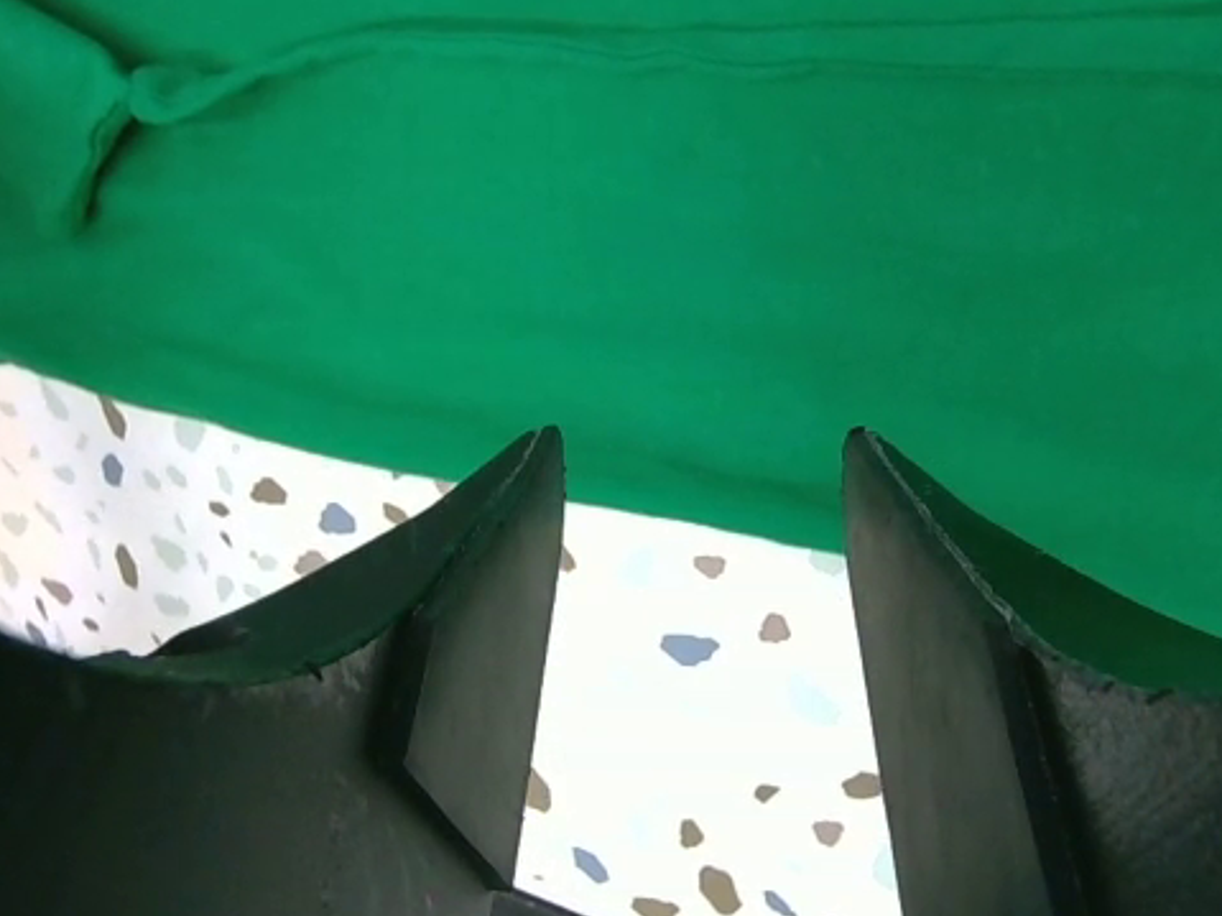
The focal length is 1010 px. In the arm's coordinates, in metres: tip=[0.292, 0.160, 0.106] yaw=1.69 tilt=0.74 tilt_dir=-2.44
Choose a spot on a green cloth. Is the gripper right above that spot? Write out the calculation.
Green cloth: pixel (707, 88)
Going straight down, the gripper lands at: (888, 310)
Gap right in the image ≈ -0.045 m
Gap up in the image ≈ 0.049 m
Image right, in the arm's axes = (cos(yaw), sin(yaw)) = (cos(1.69), sin(1.69)) = (-0.119, 0.993)
Image up, in the arm's axes = (-sin(yaw), cos(yaw)) = (-0.993, -0.119)
Move = gap right × image right + gap up × image up = -0.045 × (-0.119, 0.993) + 0.049 × (-0.993, -0.119) = (-0.043, -0.051) m
Goal = tip + move = (0.292, 0.160) + (-0.043, -0.051) = (0.249, 0.109) m
Length of the move = √((-0.043)² + (-0.051)²) = 0.067 m
Lined up (within 0.02 m)? 0.067 ≥ 0.02, so no
